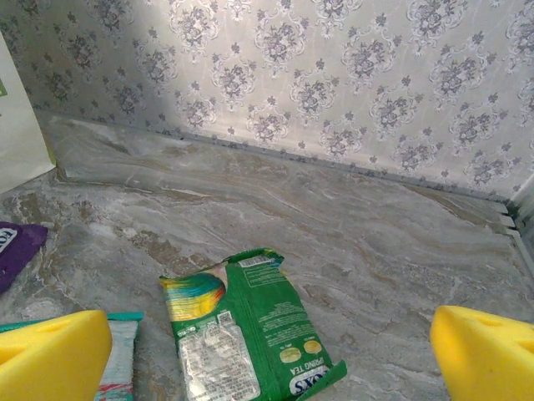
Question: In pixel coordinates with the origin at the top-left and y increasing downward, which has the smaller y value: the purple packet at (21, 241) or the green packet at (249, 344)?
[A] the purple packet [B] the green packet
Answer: [A]

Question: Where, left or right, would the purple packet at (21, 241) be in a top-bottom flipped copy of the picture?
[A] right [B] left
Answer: [B]

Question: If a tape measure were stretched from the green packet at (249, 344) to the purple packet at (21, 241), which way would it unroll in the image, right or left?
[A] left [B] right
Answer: [A]

